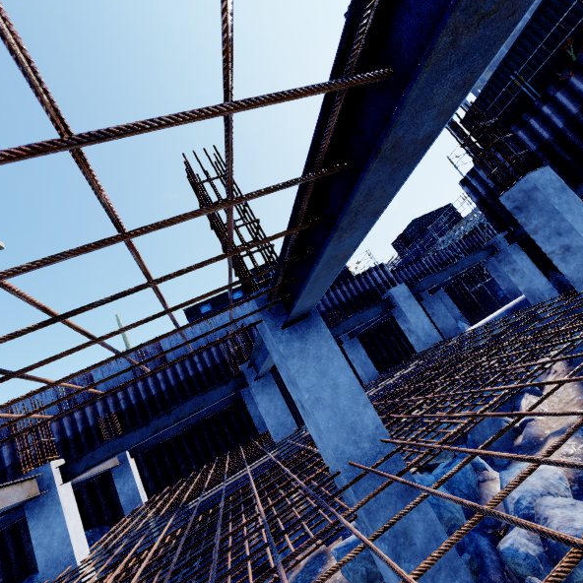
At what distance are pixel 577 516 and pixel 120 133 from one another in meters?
6.12

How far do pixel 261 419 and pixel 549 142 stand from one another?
1441cm

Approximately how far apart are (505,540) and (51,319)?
6.12 metres

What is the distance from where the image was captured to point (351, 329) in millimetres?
9319

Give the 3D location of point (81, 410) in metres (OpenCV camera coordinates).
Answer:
(-10.36, 5.83, 15.59)

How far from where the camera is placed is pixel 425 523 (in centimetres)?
301

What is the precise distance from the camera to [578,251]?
497cm

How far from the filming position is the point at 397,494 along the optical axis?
3062 millimetres

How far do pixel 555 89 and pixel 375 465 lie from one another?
13.4 metres

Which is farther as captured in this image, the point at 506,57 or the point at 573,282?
the point at 506,57

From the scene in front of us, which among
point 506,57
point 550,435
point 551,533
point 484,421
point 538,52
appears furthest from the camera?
point 506,57

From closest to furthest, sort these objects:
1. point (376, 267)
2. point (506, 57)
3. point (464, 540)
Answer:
1. point (464, 540)
2. point (506, 57)
3. point (376, 267)

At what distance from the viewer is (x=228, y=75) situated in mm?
882

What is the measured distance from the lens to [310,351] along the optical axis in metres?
3.44

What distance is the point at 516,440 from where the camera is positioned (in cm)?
865

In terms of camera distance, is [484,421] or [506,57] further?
[506,57]

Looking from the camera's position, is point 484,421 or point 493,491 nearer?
point 493,491

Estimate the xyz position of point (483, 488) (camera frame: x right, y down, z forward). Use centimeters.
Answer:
(363, 374, 606)

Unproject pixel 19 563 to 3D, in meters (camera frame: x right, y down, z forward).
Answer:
(-11.21, 11.20, 13.15)

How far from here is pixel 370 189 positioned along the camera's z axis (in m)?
1.42

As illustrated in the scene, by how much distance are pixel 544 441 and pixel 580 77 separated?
35.1ft

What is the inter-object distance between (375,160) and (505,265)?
12.7m

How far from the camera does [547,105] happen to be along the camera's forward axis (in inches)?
414
